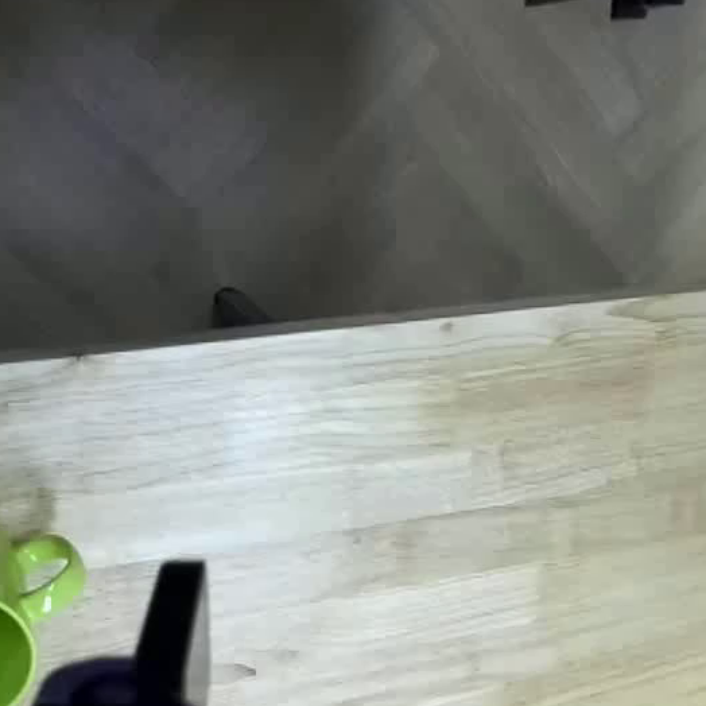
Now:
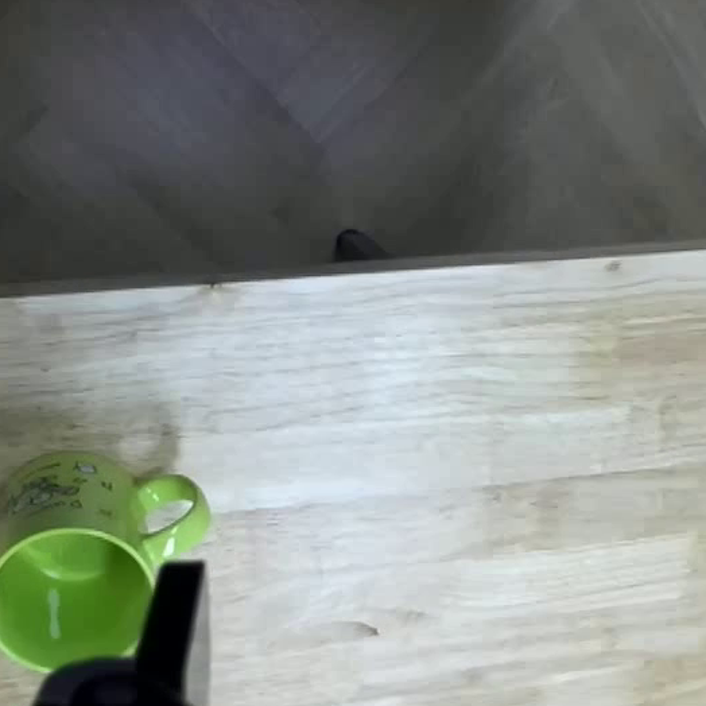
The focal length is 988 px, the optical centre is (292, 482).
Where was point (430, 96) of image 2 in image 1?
[295, 161]
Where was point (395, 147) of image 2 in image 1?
[265, 209]
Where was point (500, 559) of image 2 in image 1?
[366, 597]
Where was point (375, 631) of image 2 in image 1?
[253, 671]
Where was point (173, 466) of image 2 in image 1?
[49, 527]
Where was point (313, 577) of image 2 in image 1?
hidden
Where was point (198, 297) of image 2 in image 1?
[66, 368]
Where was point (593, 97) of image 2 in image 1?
[447, 160]
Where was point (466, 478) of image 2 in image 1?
[329, 524]
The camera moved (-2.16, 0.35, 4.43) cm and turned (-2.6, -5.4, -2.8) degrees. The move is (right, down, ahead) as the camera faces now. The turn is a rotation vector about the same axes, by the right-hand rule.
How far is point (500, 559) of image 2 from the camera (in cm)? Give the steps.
Match in image 1: (366, 597)
Lens distortion: small
Corrected for the turn = (366, 597) rotated by (2.6, 5.4, 2.8) degrees = (455, 559)
Parallax in x = 455 - 500 = -45 px
Pixels from centre = 455 - 292 = 163 px
Depth = (focal length × move right - pixels from centre × move ahead) / parallax = (988 × (-2.16) - 163 × 4.43) / (-45) = (-2134.08 - 722.09) / (-45) = -2856.17 / (-45) = 63.5 cm
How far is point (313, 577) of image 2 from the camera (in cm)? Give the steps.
Match in image 1: hidden, so can't triangulate
Depth ≈ 62.2 cm
